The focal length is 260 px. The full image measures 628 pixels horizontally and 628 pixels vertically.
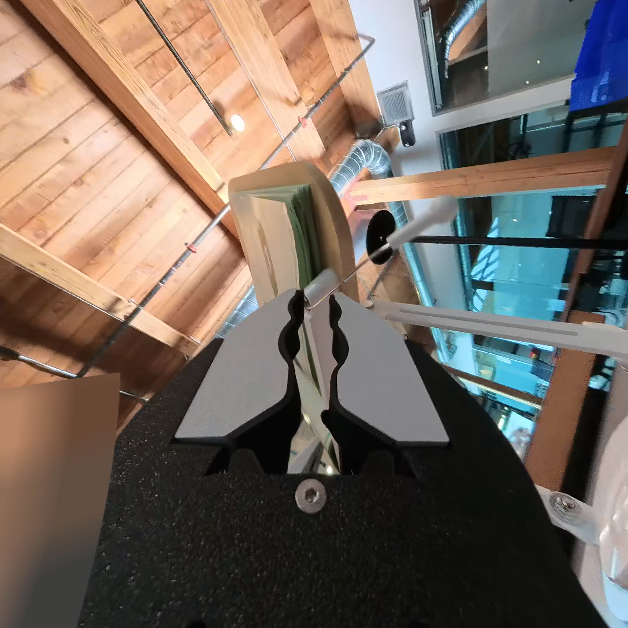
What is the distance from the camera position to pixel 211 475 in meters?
0.058

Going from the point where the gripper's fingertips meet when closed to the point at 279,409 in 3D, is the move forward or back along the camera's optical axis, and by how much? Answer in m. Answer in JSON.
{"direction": "back", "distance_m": 0.074}

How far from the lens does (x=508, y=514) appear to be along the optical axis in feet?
0.165

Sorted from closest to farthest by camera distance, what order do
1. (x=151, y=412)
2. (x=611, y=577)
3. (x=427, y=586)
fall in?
(x=427, y=586) → (x=151, y=412) → (x=611, y=577)

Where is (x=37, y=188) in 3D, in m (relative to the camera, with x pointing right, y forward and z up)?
(-1.858, 1.768, 0.842)

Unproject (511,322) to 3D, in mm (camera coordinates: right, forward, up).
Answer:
(107, 143, -4)

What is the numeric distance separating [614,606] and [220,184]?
261.9 cm

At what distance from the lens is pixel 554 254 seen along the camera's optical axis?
3906 millimetres

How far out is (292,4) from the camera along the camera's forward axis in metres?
2.707

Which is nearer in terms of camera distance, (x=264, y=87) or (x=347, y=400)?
(x=347, y=400)

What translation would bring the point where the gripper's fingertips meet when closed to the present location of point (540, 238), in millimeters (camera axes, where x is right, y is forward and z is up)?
(1202, 1253, 388)

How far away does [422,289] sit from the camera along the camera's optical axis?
15.286 ft

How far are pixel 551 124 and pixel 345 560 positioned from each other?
4.433 metres

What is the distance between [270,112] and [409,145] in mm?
1861

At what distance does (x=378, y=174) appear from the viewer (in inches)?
123.78

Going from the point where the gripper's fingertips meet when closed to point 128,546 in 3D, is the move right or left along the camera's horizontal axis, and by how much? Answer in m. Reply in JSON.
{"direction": "left", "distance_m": 0.031}

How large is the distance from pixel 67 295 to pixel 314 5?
3786 millimetres

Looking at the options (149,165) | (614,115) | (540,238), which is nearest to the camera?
(540,238)

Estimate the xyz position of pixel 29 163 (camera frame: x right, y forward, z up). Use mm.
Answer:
(-1854, 1720, 981)

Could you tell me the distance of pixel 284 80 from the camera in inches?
96.15

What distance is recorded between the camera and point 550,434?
289 millimetres

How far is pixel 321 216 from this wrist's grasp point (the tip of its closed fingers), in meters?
0.045

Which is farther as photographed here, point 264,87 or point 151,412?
point 264,87

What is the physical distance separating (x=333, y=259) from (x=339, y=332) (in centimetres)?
6.8

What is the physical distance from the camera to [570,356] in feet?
1.047

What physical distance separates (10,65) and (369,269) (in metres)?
3.971

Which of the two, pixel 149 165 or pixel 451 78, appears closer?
pixel 149 165
